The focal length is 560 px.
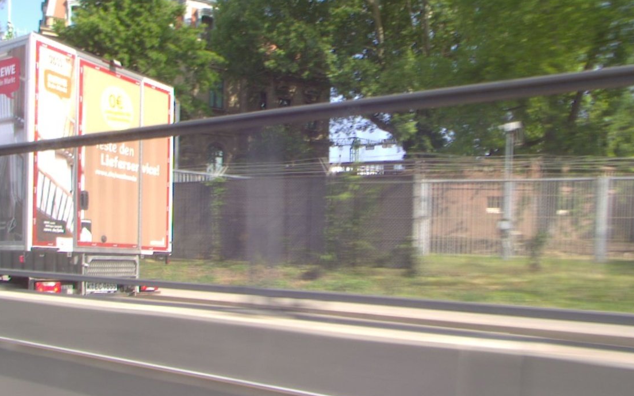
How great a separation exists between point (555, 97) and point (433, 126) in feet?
1.54

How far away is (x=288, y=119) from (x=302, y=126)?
0.07 meters

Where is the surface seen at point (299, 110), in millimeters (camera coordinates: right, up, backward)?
(-87, 390, -2698)

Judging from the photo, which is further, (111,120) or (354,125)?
(111,120)

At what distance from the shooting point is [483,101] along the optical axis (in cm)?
235

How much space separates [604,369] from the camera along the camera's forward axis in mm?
5062

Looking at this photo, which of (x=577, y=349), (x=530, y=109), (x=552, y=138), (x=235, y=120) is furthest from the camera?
(x=552, y=138)

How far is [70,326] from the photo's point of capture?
126 inches

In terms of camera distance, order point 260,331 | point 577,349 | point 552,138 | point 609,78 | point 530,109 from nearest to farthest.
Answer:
1. point 609,78
2. point 530,109
3. point 260,331
4. point 577,349
5. point 552,138

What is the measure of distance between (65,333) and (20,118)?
12.0 feet

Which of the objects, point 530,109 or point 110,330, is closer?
point 530,109

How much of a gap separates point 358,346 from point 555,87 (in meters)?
4.01

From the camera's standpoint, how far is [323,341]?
5.97 m

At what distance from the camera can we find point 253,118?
9.36ft

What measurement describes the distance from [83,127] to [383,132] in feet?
14.7

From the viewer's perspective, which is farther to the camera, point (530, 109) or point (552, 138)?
point (552, 138)

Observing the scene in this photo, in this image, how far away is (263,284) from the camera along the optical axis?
2848 mm

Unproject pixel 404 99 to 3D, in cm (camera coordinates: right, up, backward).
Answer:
(38, 40, -252)

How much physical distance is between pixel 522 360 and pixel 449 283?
203 inches

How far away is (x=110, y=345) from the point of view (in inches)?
119

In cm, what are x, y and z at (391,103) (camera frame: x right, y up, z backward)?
(32, 38, -250)

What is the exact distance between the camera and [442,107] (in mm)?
2424

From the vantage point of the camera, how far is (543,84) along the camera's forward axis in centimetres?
221
